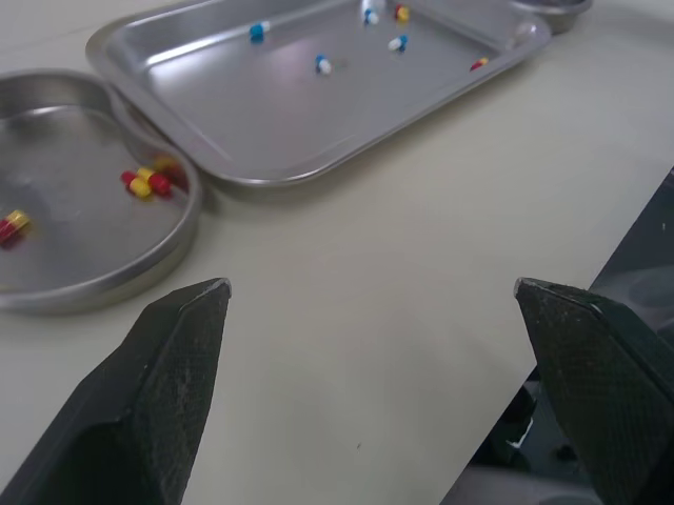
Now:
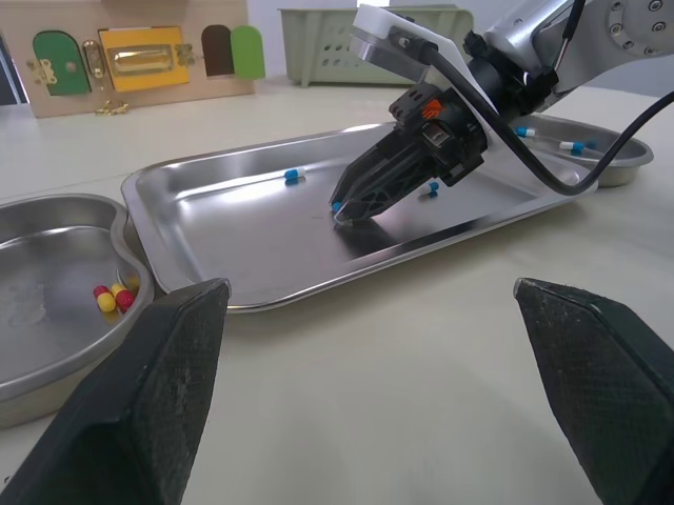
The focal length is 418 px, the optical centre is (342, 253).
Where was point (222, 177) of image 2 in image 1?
[186, 37]
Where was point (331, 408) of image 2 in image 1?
[373, 254]
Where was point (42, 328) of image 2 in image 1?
[85, 219]
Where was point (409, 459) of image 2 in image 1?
[438, 281]
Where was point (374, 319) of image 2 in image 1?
[384, 180]
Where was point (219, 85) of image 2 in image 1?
out of view
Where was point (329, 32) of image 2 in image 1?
out of view
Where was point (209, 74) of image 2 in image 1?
out of view
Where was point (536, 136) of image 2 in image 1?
out of view
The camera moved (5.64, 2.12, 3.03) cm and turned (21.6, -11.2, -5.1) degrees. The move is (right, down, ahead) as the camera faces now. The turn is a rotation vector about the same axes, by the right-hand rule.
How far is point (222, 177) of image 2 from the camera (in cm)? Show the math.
Same point in image 1: (186, 37)
Lens distortion: small
With the camera's turn undone = (186, 37) rotated by (-21.6, 11.2, 5.1) degrees = (296, 209)
Disparity in x = 296 - 222 = 74 px
Pixels from centre = 296 - 342 = -46 px
Depth = (focal length · move right - pixels from centre · move ahead) / disparity = (418 · 5.64 - (-46) · 3.03) / 74 = (2357.52 - (-139.38)) / 74 = 2496.9 / 74 = 33.7 cm
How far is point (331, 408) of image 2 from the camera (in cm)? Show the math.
Same point in image 1: (373, 254)
Lens distortion: small
With the camera's turn undone = (373, 254) rotated by (-21.6, 11.2, 5.1) degrees = (456, 430)
Disparity in x = 456 - 331 = 125 px
Pixels from centre = 456 - 342 = 114 px
Depth = (focal length · move right - pixels from centre · move ahead) / disparity = (418 · 5.64 - 114 · 3.03) / 125 = (2357.52 - 345.42) / 125 = 2012.1 / 125 = 16.1 cm
